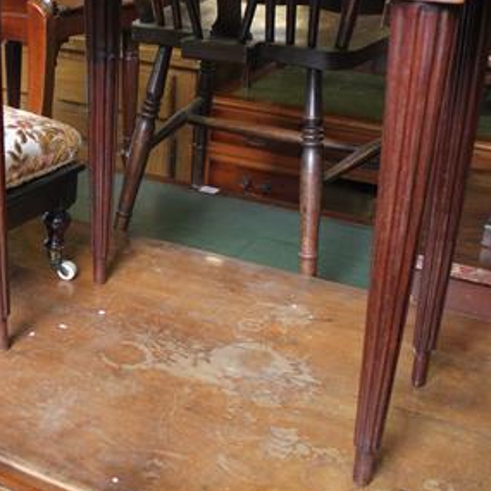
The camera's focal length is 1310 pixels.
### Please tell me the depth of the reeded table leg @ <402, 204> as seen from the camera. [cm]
From where the picture was taken, the reeded table leg @ <402, 204> is about 153.0 cm away.

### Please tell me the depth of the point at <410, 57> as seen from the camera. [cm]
From where the picture was taken, the point at <410, 57> is about 149.1 cm away.

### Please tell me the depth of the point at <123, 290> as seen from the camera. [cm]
From where the picture was taken, the point at <123, 290> is about 218.2 cm away.

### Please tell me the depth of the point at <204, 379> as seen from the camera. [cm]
From where the picture was taken, the point at <204, 379> is about 188.9 cm away.

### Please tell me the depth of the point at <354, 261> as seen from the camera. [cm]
From where the picture was taken, the point at <354, 261> is about 258.3 cm away.

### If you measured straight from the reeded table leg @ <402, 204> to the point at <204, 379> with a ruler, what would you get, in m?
Taking depth into account, the reeded table leg @ <402, 204> and the point at <204, 379> are 0.492 m apart.

